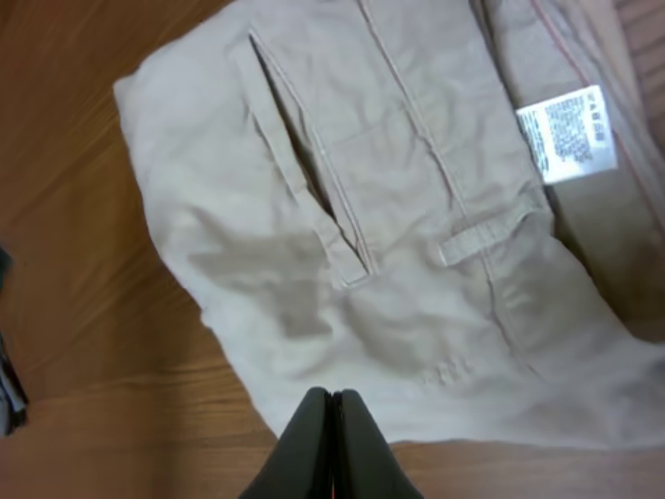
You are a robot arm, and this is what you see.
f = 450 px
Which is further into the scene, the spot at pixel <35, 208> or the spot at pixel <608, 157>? spot at pixel <35, 208>
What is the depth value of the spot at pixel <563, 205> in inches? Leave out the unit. 8.7
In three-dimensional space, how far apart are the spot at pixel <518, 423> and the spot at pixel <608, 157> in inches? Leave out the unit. 5.4
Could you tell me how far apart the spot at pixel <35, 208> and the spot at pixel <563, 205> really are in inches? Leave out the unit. 19.6
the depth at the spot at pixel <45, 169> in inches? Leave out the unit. 17.5
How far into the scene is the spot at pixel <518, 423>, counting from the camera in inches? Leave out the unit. 9.0
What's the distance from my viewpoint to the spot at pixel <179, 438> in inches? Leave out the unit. 17.2
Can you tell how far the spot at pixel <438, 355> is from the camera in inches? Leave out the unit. 8.9
